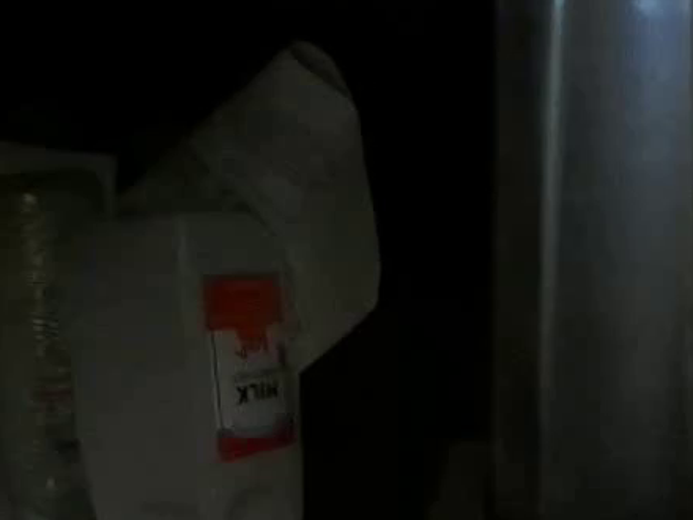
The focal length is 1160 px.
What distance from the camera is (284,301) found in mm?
683

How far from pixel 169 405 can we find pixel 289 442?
7.3 centimetres

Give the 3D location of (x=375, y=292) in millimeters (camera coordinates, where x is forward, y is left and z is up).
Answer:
(659, -17, -18)

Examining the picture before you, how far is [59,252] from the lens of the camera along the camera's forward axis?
28.14 inches

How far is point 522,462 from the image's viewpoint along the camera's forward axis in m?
0.134

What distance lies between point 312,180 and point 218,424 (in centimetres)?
14.2

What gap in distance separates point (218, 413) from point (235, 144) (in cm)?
15.4

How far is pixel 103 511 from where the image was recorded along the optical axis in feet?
2.215

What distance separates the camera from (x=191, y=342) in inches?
25.32

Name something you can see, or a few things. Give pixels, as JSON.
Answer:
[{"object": "lid", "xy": [616, 281]}]

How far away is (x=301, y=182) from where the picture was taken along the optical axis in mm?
666

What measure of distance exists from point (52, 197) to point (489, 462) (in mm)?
628

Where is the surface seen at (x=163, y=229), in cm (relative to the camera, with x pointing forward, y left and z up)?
(65.3, 9.3, 1.5)

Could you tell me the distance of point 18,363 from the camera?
71.8 cm

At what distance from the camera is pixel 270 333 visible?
672mm
